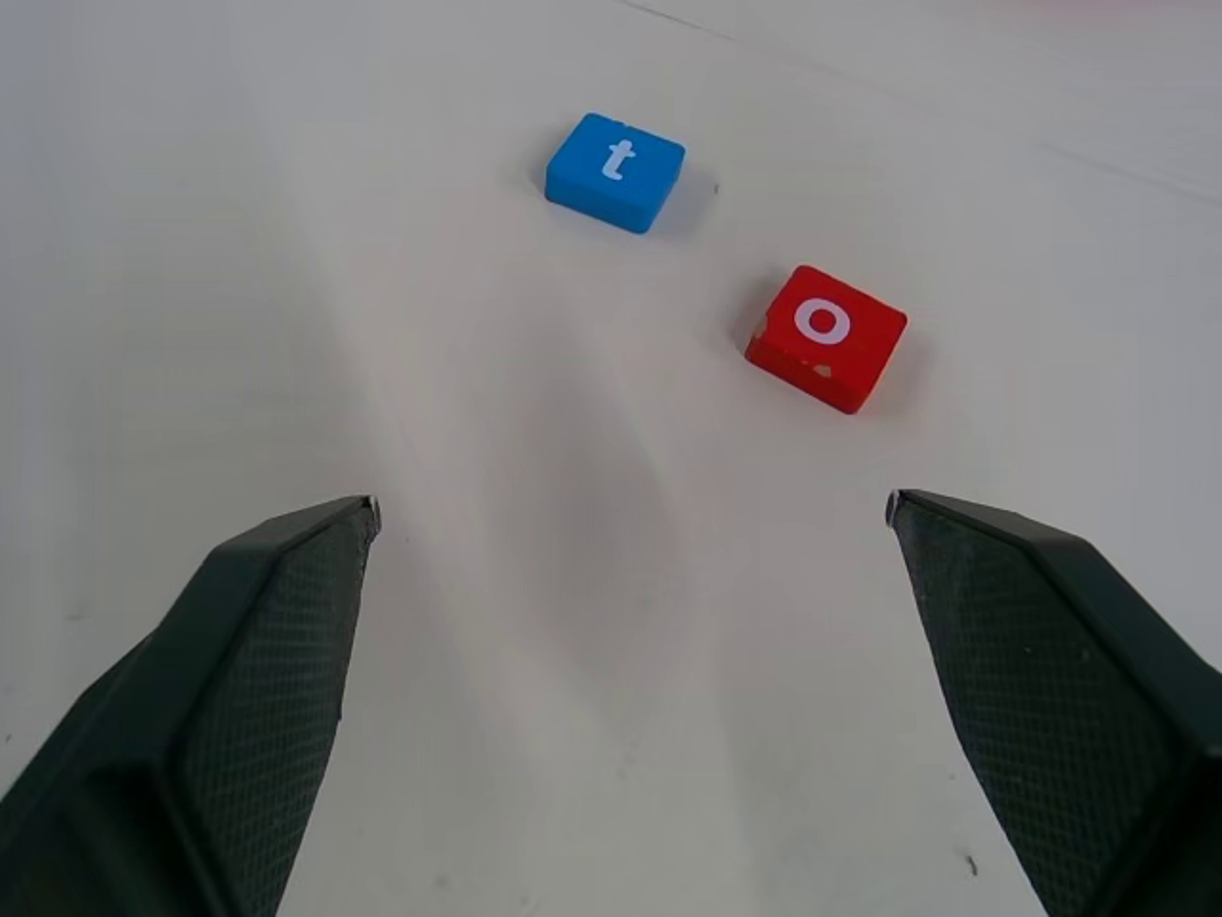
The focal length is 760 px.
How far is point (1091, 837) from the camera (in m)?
0.063
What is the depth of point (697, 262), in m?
0.200
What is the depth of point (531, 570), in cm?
15.2
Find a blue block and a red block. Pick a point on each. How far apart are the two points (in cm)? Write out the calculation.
Blue block: at (613, 170), depth ≈ 20.4 cm
Red block: at (825, 339), depth ≈ 18.2 cm
Offset in the image plane ≈ 7.1 cm
Depth offset = 20.4 - 18.2 = 2.2 cm
Straight-line distance = √(offset in the image plane² + depth offset²) = √(7.1² + 2.2²) = 7.4 cm
